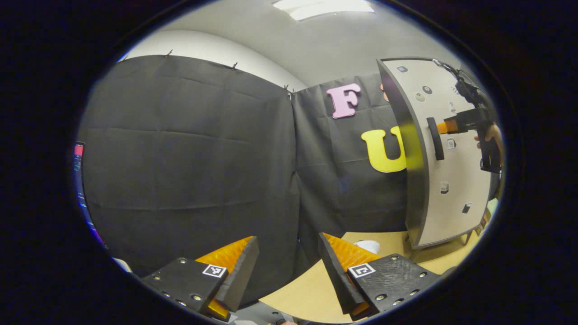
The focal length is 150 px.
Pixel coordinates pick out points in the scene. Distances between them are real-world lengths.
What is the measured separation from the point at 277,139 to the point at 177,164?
2.376 ft

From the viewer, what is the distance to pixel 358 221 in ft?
2.733

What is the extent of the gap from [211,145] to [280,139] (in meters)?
0.549

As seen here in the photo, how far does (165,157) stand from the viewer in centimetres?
46.2

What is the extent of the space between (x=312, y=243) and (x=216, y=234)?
81.1cm

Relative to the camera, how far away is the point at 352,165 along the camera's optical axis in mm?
910

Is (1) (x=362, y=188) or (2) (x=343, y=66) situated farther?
(2) (x=343, y=66)

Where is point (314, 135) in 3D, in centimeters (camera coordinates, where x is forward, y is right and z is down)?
(112.4, 21.5, -25.7)

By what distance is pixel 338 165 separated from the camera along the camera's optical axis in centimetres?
98.0

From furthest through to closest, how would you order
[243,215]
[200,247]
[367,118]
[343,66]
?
[343,66] → [367,118] → [243,215] → [200,247]

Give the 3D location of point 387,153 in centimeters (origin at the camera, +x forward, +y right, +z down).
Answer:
(76.3, 63.2, -7.7)

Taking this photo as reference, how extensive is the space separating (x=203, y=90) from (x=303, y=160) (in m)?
0.918

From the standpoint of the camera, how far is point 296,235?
3.289ft

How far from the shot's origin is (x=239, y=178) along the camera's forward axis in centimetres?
75.4

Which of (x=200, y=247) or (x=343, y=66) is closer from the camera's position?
(x=200, y=247)

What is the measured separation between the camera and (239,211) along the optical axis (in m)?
0.705

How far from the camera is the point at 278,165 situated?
3.324ft

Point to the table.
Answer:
(311,293)
